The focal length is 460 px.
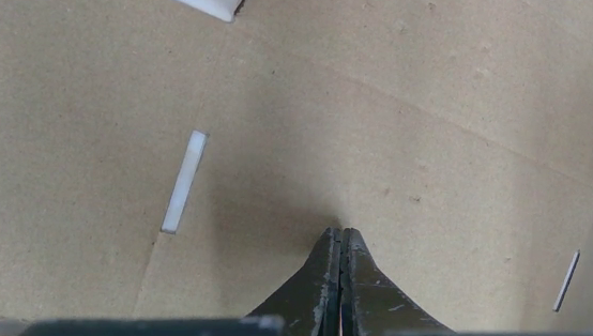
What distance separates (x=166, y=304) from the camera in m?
0.134

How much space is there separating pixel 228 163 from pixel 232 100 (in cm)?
1.8

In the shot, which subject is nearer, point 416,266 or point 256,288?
point 256,288

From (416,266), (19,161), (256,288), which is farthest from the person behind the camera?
(416,266)

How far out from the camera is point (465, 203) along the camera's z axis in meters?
0.167

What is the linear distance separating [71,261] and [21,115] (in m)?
0.038

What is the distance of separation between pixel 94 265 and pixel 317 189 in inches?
2.56

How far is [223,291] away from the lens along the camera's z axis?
14.0cm

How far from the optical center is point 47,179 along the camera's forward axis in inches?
4.63

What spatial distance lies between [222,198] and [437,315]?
0.097 metres

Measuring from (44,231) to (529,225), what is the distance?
0.170 metres

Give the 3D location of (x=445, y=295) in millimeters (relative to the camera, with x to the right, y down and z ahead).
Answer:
(58, 49, 172)

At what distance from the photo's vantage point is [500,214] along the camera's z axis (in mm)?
175

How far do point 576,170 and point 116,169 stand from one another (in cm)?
17.7

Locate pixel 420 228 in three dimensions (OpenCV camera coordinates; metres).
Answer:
(0.044, 0.022, 0.161)

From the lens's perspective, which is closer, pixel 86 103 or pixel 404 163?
pixel 86 103

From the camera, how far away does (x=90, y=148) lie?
4.70 inches

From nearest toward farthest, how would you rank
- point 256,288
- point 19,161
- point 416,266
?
point 19,161
point 256,288
point 416,266

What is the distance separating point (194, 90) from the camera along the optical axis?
125 millimetres

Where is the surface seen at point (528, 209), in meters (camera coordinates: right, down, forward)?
(0.095, 0.017, 0.180)

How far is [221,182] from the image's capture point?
0.436 ft

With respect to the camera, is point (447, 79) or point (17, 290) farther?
point (447, 79)

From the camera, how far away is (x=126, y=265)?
0.420 feet
